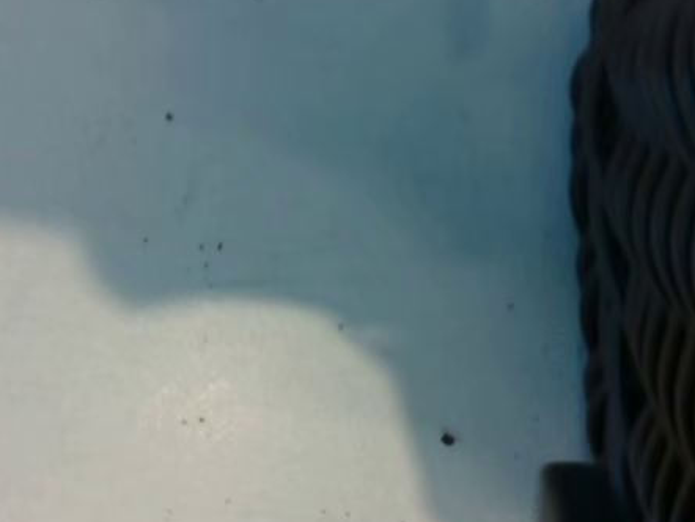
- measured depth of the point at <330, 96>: 4.4 in
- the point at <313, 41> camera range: 4.3 in
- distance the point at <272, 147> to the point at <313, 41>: 0.6 in
